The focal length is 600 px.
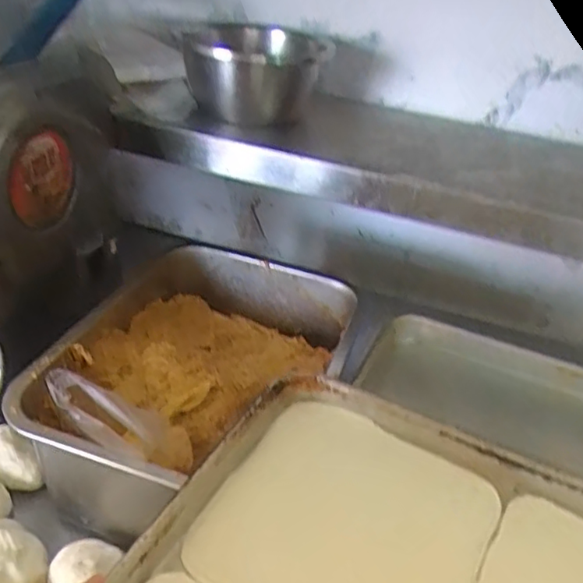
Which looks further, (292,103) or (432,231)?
(432,231)

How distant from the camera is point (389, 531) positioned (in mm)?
428

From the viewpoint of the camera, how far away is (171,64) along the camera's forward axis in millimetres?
784

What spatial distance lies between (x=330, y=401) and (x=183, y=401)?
14.4 cm

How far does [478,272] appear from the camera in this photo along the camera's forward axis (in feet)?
3.167

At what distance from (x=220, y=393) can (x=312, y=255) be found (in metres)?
0.504

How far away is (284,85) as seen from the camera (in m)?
0.722

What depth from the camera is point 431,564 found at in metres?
0.411

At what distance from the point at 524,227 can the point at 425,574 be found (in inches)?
13.86

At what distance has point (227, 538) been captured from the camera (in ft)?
1.353

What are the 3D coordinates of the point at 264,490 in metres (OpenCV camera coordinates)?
(-0.020, 0.148, 0.444)

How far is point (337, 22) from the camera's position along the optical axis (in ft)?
2.967

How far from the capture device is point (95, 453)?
460mm

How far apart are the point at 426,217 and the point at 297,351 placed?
21.6 centimetres

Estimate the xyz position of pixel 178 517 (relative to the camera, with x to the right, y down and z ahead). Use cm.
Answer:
(-7.6, 15.4, 40.6)

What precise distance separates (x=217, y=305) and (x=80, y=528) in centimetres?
31.1

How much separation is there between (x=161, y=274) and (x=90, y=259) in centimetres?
9.5

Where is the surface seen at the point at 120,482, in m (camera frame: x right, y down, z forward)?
(-0.152, 0.169, 0.531)

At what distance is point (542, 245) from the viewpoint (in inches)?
23.74

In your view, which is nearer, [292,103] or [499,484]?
[499,484]

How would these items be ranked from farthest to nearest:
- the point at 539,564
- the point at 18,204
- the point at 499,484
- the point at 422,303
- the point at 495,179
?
1. the point at 422,303
2. the point at 495,179
3. the point at 18,204
4. the point at 499,484
5. the point at 539,564

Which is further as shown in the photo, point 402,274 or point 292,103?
point 402,274

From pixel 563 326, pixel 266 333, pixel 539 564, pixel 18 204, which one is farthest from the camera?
pixel 563 326
